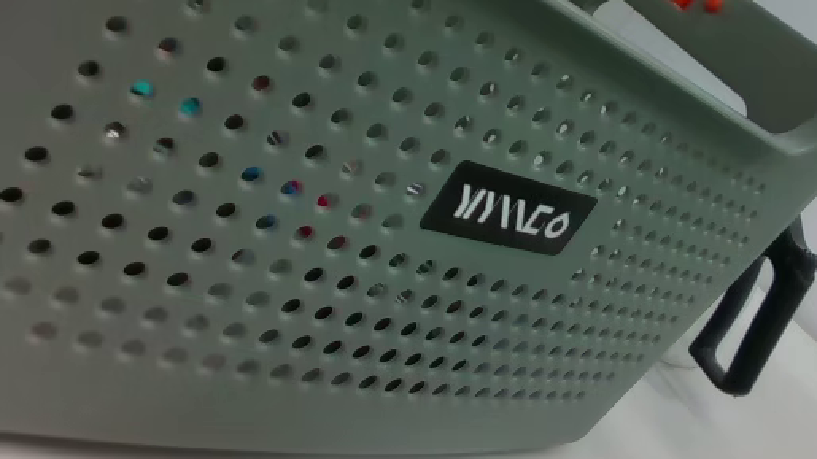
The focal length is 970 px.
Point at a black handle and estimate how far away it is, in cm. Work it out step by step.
Pixel: (797, 264)
Edges: (712, 381), (801, 227)
Size in pixels = sqrt((801 - 712)**2 + (381 - 227)**2) = 178 px
True size ~ 9.9 cm
Distance = focal length * true size / size in pixels = 970 * 9.9 / 178 = 53.9 cm
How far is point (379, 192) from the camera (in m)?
0.227
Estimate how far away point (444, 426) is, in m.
0.311
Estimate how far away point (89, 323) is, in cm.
20.9
